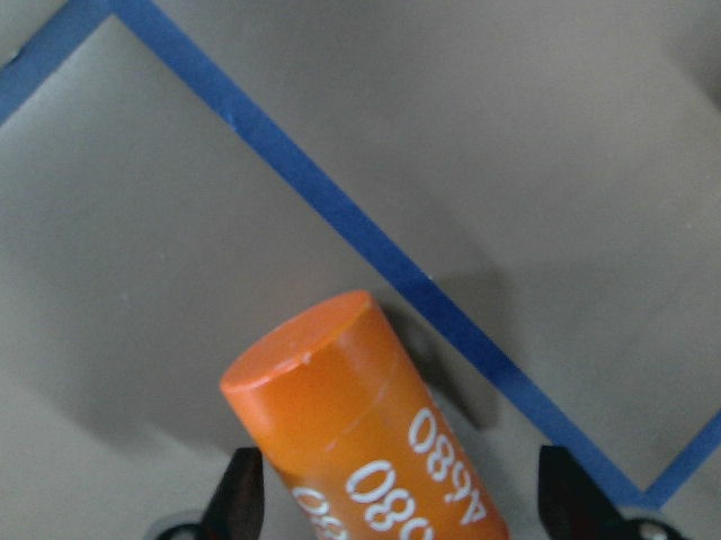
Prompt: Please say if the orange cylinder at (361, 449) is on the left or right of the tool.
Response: Left

